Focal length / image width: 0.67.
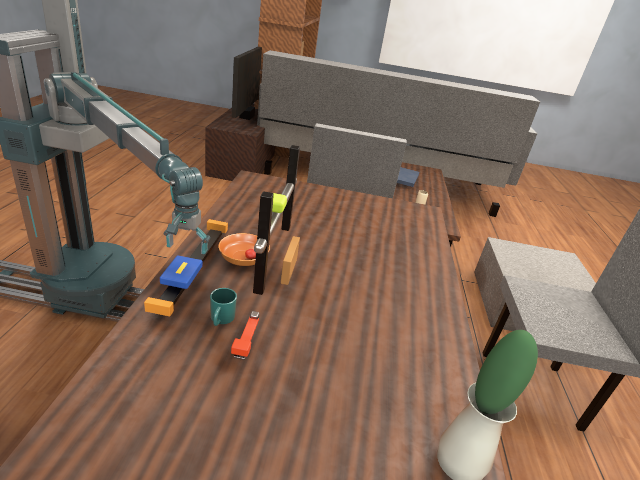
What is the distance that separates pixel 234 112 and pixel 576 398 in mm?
3126

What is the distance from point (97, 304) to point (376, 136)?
1.665 metres

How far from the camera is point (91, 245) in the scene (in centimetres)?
234.1

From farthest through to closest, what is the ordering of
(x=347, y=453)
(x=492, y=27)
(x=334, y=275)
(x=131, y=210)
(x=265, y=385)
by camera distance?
(x=492, y=27) → (x=131, y=210) → (x=334, y=275) → (x=265, y=385) → (x=347, y=453)

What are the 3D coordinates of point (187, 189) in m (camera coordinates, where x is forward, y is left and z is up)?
(1.198, 0.365, 0.139)

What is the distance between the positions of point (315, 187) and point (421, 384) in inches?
48.83

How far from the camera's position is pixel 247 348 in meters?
1.118

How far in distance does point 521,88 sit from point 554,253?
3.083 m

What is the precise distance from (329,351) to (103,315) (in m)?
1.489

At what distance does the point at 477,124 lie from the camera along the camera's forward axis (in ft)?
11.790

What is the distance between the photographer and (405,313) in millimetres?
1435

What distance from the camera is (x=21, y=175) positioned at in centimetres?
183.7

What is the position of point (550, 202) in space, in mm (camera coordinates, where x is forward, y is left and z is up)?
(4556, -2414, 393)

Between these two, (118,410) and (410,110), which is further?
(410,110)

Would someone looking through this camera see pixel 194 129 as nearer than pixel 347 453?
No

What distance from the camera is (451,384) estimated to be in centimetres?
119.9

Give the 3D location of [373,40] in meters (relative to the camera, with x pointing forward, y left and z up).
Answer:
(5.175, -0.637, 2.374)

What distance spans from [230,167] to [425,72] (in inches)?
113.22

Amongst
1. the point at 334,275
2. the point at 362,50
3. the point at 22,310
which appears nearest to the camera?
the point at 334,275

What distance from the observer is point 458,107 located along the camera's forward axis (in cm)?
354.8

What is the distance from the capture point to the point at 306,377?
1.149 metres

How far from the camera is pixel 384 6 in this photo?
4984mm

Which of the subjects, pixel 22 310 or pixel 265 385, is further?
pixel 22 310
